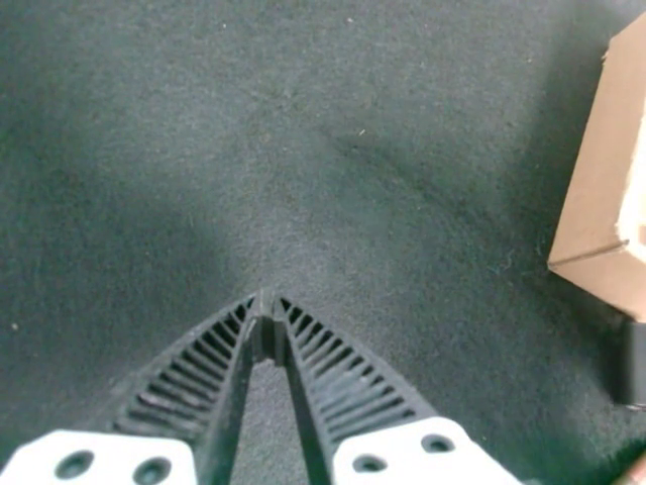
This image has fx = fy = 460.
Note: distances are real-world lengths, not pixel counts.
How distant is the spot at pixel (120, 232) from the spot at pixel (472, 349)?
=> 0.13 metres
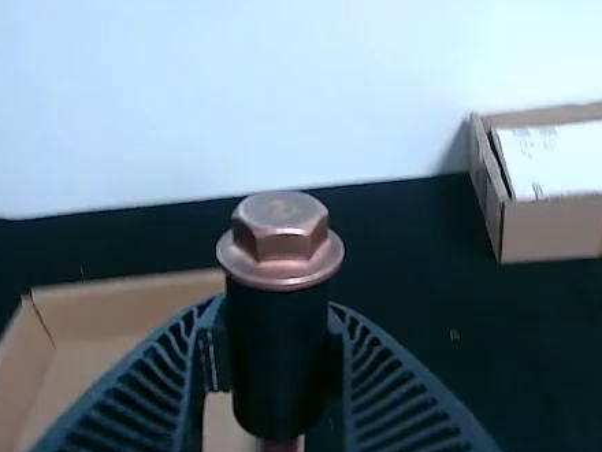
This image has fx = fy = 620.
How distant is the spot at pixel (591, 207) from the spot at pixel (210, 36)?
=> 0.26 metres
